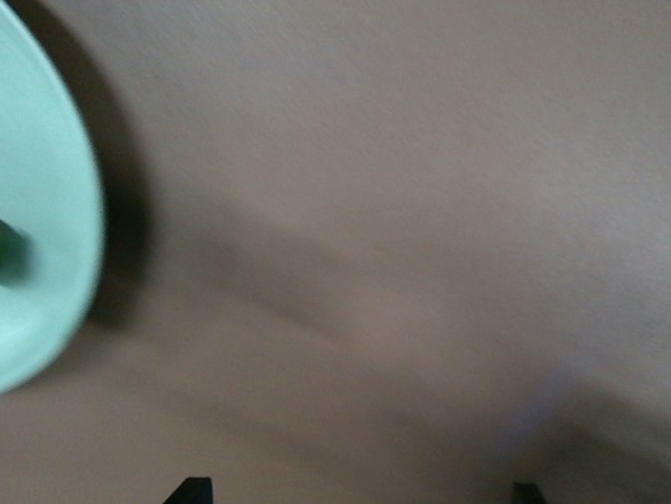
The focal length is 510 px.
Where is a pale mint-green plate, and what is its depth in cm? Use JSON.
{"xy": [34, 170], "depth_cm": 21.4}
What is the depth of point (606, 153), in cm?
22.4
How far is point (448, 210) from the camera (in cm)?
23.0
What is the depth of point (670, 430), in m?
0.274
